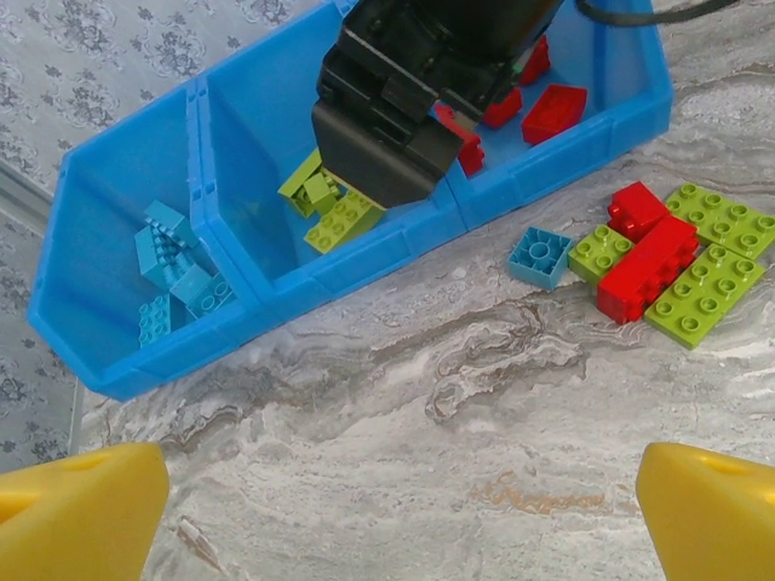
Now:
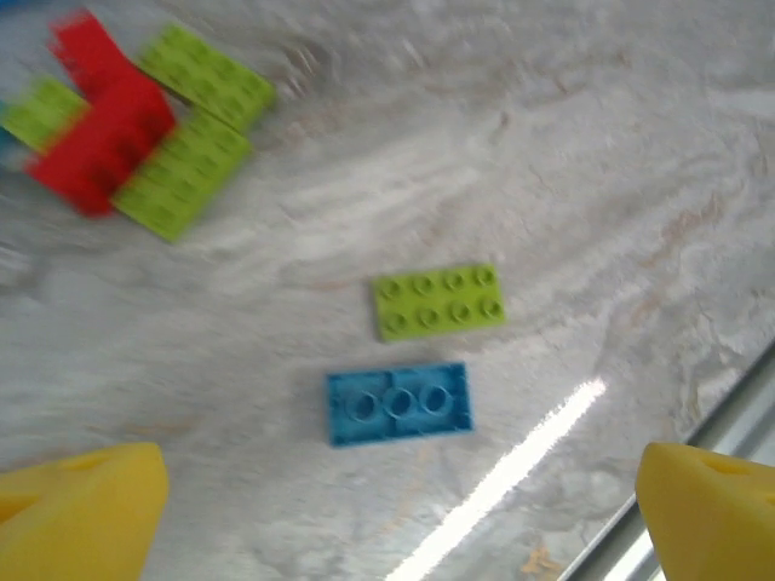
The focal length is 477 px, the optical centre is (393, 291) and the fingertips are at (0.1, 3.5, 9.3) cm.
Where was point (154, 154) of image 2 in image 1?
[682, 277]
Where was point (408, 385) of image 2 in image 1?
out of view
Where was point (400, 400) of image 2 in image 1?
out of view
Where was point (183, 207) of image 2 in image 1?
[705, 319]
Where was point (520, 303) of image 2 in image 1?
out of view
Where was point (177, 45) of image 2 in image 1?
[694, 198]
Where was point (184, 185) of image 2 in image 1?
[707, 301]
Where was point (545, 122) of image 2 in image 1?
out of view
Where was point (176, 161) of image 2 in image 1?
[698, 283]
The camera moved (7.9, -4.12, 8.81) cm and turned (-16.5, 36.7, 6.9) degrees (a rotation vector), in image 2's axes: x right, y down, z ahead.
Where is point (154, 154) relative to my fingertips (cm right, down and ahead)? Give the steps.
Match in image 1: (682, 277)
Lens distortion: small
With the camera's turn undone = (682, 277) rotated by (16.5, -36.7, -6.9) degrees = (340, 128)
Shift in x = 340 − 154 = 186 px
Pixels from centre = 340 − 393 = -53 px
Depth = (focal length × move right − pixels from centre × move ahead) ÷ shift = (477 × 7.9 − (-53) × 8.81) ÷ 186 = (3768.3 − (-466.93)) ÷ 186 = 4235.23 ÷ 186 = 22.8 cm
Right of the camera ≈ -11.6 cm
Down from the camera ≈ -6.6 cm
From the fingertips = (right, down, depth) − fingertips = (-11.6, -6.6, 22.8) − (0.1, 3.5, 9.3) = (-11.7, -10.1, 13.5) cm
If I closed now, would that point be between the fingertips? no
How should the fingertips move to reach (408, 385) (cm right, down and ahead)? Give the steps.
Match in image 1: out of view, so can't triangulate
Estimated depth ≈ 21.8 cm
Right of the camera = (x − centre x) × depth ÷ focal length = (408 − 393) × 21.8 ÷ 477 = 0.7 cm
Down from the camera = (y − centre y) × depth ÷ focal length = (385 − 291) × 21.8 ÷ 477 = 4.3 cm
From the fingertips = (right, down, depth) − fingertips = (0.7, 4.3, 21.8) − (0.1, 3.5, 9.3) = (0.6, 0.8, 12.5) cm
If I closed now, would that point be between the fingertips? no
